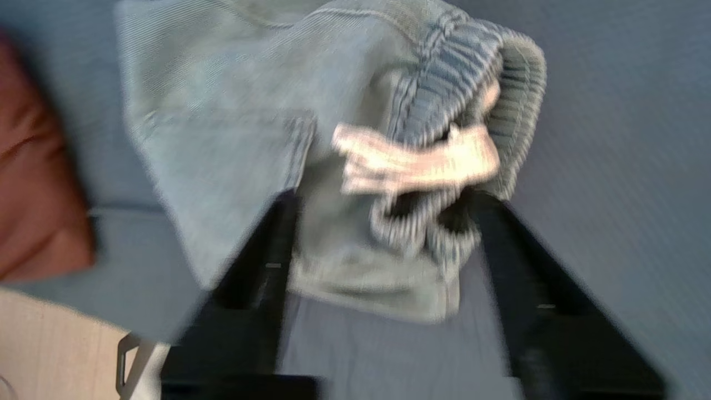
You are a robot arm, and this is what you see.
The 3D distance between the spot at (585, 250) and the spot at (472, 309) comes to 9.2 cm.
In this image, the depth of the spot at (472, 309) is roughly 27.7 cm.
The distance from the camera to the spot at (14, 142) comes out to 32.3 cm.
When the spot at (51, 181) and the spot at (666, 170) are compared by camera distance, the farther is the spot at (51, 181).
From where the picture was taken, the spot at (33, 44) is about 33.8 cm away.
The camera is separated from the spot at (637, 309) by 25.4 cm.
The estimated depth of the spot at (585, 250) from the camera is 25.6 cm.
